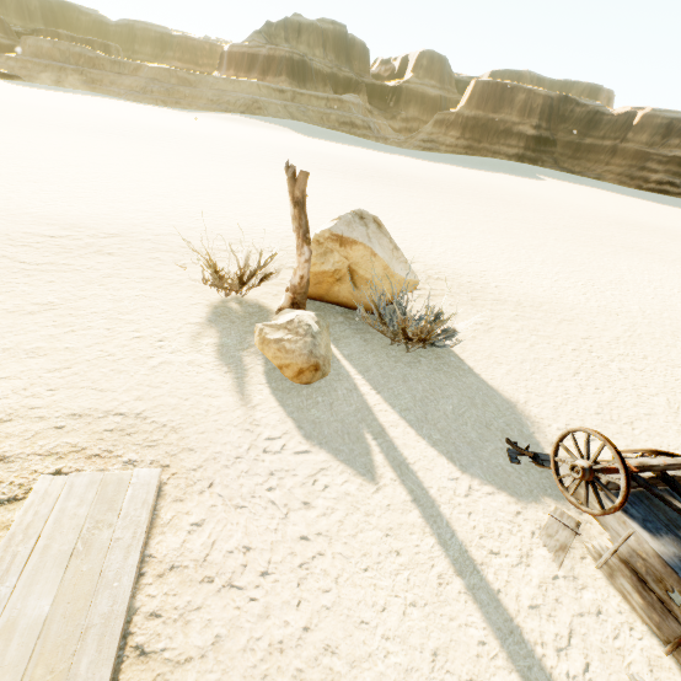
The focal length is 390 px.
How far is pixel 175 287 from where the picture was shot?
686cm

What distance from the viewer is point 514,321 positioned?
26.8 feet

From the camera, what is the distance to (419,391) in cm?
538

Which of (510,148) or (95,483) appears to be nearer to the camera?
(95,483)

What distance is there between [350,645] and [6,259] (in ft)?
26.1

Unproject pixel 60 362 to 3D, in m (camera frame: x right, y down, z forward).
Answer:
(-3.35, 0.25, 4.56)

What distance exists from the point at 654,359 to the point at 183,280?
353 inches

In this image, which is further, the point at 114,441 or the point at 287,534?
the point at 114,441

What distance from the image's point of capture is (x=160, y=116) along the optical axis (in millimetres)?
55148

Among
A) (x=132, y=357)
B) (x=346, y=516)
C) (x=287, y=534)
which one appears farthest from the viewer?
(x=132, y=357)

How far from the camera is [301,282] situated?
617 cm

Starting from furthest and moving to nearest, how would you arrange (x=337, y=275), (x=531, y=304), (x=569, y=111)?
(x=569, y=111), (x=531, y=304), (x=337, y=275)

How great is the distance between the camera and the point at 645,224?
28.8 metres

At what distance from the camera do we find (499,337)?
24.2 feet

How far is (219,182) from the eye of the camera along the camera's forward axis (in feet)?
53.9

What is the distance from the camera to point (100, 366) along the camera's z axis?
4.61 meters

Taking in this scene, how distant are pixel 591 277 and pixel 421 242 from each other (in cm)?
533

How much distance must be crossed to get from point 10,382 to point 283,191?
14.8 m

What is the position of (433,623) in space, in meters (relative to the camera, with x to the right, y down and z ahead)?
(0.65, 2.00, 2.89)

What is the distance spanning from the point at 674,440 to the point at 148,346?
23.2ft

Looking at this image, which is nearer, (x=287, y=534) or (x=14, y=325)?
(x=287, y=534)

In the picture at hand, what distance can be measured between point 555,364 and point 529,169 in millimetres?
74904

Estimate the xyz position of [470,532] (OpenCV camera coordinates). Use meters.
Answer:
(1.14, 1.69, 3.60)
